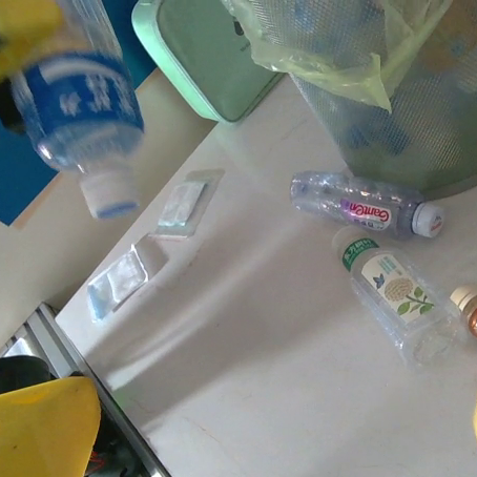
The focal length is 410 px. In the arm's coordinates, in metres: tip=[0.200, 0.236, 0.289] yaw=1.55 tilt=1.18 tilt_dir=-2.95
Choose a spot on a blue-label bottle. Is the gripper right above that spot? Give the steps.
Blue-label bottle: at (78, 95)
Spot straight below the gripper: below the picture
Error right in the picture ~ -0.116 m
Error up in the picture ~ 0.174 m
Picture right, in the arm's axes = (cos(yaw), sin(yaw)) = (cos(1.55), sin(1.55)) = (0.021, 1.000)
Picture up, in the arm's axes = (-sin(yaw), cos(yaw)) = (-1.000, 0.021)
Move = error right * picture right + error up * picture up = -0.116 * (0.021, 1.000) + 0.174 * (-1.000, 0.021) = (-0.176, -0.112) m
Target = tip + move = (0.200, 0.236) + (-0.176, -0.112) = (0.024, 0.124) m
Distance to move = sqrt((-0.176)**2 + (-0.112)**2) = 0.209 m
Lined up (within 0.02 m)? 0.209 >= 0.02, so no
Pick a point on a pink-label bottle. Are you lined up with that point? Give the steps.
Pink-label bottle: at (367, 205)
Spot straight below the gripper: below the picture
Error right in the picture ~ -0.021 m
Error up in the picture ~ 0.269 m
Picture right, in the arm's axes = (cos(yaw), sin(yaw)) = (cos(1.55), sin(1.55)) = (0.021, 1.000)
Picture up, in the arm's axes = (-sin(yaw), cos(yaw)) = (-1.000, 0.021)
Move = error right * picture right + error up * picture up = -0.021 * (0.021, 1.000) + 0.269 * (-1.000, 0.021) = (-0.269, -0.015) m
Target = tip + move = (0.200, 0.236) + (-0.269, -0.015) = (-0.069, 0.221) m
Distance to move = sqrt((-0.269)**2 + (-0.015)**2) = 0.269 m
Lined up (within 0.02 m)? 0.269 >= 0.02, so no
